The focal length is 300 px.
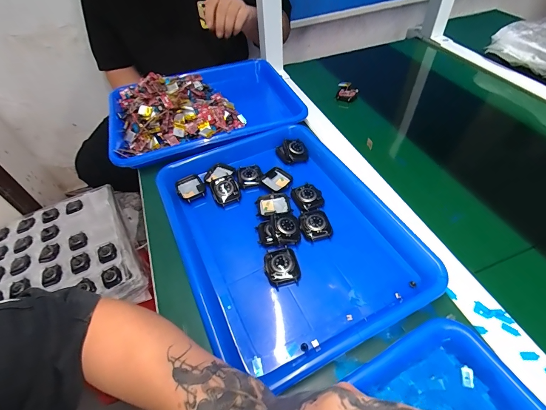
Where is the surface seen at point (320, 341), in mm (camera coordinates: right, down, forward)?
(48, 136, 296)

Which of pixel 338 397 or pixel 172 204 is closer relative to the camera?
pixel 338 397

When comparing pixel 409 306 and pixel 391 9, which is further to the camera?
pixel 391 9

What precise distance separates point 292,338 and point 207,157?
28.8 cm

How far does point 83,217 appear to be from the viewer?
2.443 feet

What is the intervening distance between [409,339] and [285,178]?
25.9 cm

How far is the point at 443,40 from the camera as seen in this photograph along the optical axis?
71.3cm

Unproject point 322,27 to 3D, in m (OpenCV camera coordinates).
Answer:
(0.203, -0.721, 1.205)

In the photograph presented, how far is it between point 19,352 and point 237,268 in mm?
202

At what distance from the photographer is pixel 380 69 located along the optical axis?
0.81 metres

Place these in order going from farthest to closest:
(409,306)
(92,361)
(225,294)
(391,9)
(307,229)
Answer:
1. (391,9)
2. (307,229)
3. (225,294)
4. (409,306)
5. (92,361)

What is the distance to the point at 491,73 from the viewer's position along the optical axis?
665mm

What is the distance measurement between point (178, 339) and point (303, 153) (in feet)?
1.02

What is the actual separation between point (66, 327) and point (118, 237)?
461mm

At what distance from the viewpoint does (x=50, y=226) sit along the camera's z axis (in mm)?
714

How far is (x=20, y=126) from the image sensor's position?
108.2 cm

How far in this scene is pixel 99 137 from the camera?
0.87 metres

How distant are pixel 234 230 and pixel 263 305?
0.11 m

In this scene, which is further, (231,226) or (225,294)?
(231,226)

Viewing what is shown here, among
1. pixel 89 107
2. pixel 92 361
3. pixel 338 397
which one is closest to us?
pixel 338 397

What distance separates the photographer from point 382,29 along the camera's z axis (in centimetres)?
127.7

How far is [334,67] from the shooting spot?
2.508ft

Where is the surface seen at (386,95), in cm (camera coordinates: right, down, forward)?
(33.5, -32.3, 87.5)
